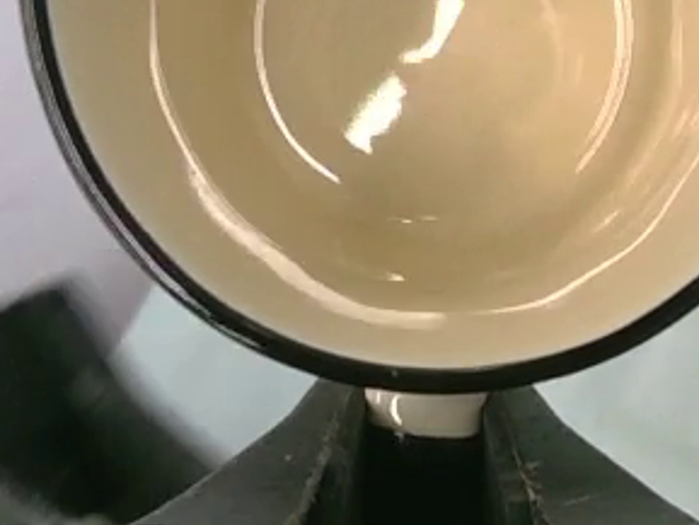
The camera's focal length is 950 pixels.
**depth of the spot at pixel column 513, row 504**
85 mm.

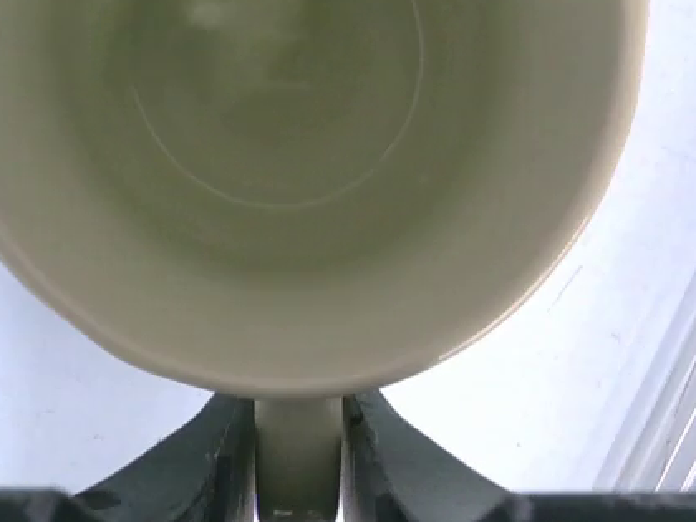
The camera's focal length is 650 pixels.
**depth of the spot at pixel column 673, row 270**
191 mm.

